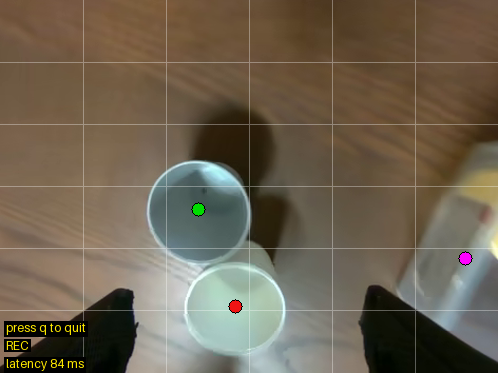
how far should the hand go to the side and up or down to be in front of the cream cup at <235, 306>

0.5 cm to the left and 16.5 cm down

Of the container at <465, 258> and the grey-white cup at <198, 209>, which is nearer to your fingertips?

the container

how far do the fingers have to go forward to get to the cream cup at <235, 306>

16.0 cm

